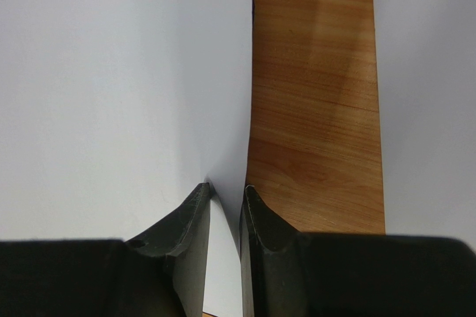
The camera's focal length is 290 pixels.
Q1. The top sheet at (x=76, y=99): how far in front of the fingers, along the direction the hand points? Spell it out.
A1. five centimetres

Q2. left/right distance from the fingertips to the top sheet at (x=76, y=99)
Spell it out.
A2. left: eight centimetres

